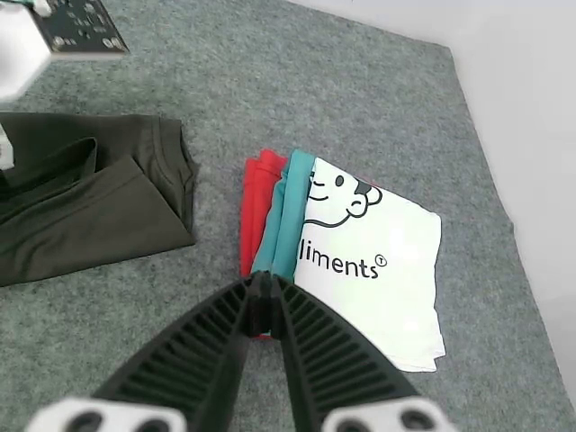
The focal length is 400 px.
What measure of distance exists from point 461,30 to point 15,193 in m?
0.603

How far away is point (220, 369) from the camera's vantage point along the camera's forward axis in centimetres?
9.1

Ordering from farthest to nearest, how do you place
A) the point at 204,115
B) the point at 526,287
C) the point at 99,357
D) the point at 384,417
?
the point at 526,287 → the point at 204,115 → the point at 99,357 → the point at 384,417

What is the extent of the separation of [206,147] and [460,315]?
1.034 feet

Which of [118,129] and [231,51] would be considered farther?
[231,51]

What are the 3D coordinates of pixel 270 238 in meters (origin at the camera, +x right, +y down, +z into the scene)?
(-0.023, 0.019, 0.351)

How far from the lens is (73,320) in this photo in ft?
0.951

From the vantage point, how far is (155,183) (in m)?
0.346

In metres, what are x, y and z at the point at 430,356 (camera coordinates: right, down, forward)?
(0.116, 0.122, 0.353)

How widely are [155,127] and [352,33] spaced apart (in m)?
0.327

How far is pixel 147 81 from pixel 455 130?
0.398 m

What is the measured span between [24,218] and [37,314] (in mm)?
71

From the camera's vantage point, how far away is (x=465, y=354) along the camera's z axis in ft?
1.368

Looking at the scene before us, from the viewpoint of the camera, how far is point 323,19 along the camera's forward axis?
1.764ft

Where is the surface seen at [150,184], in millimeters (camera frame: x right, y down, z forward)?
(-122, -26, 338)

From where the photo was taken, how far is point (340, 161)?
45.2 cm

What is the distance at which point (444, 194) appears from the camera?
49.7 cm

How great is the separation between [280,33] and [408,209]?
10.47 inches

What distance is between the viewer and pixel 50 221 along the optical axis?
30.8 centimetres

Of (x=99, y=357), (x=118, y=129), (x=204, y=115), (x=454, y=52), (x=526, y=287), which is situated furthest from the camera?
(x=454, y=52)

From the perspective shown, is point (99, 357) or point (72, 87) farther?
point (72, 87)

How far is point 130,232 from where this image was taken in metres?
0.329

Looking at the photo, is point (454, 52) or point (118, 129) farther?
point (454, 52)
